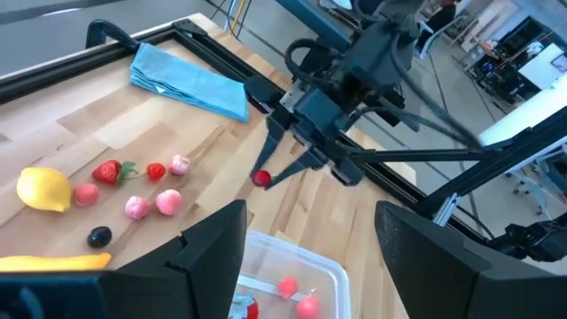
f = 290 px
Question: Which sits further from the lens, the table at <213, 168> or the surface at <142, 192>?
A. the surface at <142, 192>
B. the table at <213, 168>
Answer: B.

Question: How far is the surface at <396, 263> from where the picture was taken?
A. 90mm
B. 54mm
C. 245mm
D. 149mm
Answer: A.

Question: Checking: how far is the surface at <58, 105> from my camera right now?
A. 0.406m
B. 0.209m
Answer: A.

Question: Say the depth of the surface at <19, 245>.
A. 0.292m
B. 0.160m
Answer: A.

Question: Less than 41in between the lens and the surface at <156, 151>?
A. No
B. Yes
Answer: B.

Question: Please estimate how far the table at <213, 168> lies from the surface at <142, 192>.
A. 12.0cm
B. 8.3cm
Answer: A.

